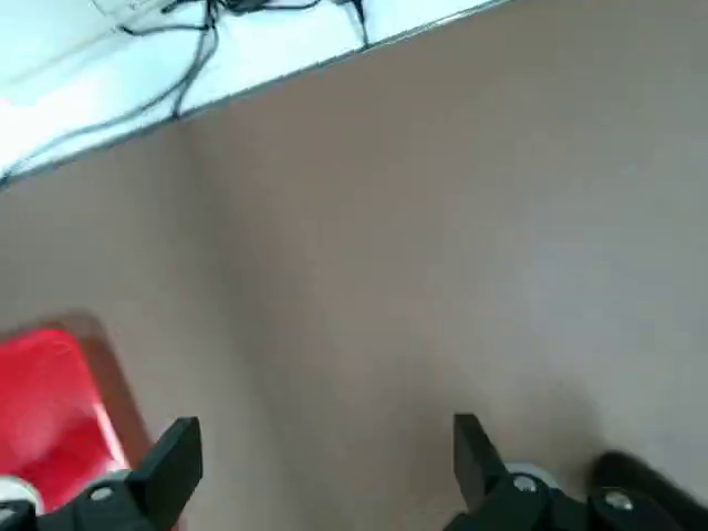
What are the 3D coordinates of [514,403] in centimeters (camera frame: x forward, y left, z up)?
(56.6, -21.1, -18.0)

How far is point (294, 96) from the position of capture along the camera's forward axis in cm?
54.1

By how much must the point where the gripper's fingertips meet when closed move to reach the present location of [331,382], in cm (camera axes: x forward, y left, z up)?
(40.2, 2.3, -9.5)

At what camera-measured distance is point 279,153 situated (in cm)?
54.3

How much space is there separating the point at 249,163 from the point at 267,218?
73mm

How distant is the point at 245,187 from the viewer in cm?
54.3

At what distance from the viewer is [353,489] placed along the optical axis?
1.850 ft

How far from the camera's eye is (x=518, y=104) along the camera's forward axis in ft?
1.805

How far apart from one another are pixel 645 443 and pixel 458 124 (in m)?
0.495

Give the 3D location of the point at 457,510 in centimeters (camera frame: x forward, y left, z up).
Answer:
(56.5, -13.5, -32.3)

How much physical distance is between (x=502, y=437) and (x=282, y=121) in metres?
0.503

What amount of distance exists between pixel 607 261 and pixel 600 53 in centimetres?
27.1

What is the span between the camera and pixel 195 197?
542mm

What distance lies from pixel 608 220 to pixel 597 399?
0.239m

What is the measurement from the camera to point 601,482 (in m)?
0.543

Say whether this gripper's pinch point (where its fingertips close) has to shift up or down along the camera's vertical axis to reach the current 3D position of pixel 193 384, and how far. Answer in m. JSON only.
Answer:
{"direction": "down", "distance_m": 0.097}

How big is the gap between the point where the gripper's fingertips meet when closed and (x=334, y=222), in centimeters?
41.0

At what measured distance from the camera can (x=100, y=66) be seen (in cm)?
52.7

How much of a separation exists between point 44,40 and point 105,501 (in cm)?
63.2

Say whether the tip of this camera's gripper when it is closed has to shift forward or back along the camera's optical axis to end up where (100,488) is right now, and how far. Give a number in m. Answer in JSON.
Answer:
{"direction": "back", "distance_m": 0.059}

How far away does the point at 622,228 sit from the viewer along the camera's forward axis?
1.844ft

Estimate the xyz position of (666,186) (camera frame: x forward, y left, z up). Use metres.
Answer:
(0.562, -0.411, 0.107)
